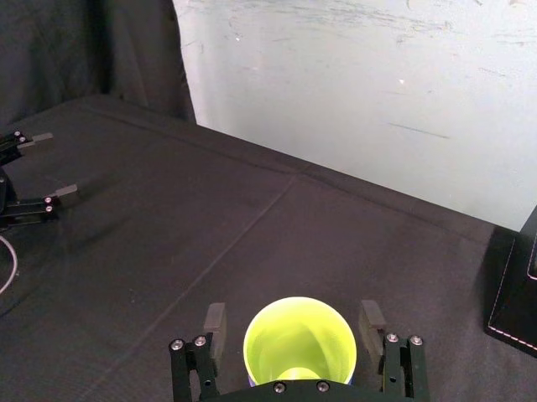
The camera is 29.1 centimeters above the table.
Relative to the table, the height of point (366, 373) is 0.0 centimeters.
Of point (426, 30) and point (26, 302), point (426, 30) is higher.
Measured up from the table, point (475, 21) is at 15.0 centimeters.
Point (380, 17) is 14.3 centimeters above the table.
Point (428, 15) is 15.3 centimeters above the table.
